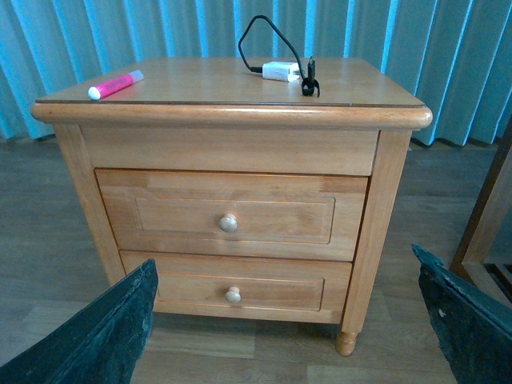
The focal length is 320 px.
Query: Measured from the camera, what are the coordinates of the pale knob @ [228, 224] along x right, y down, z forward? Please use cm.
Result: -3.9, 3.9, 43.9
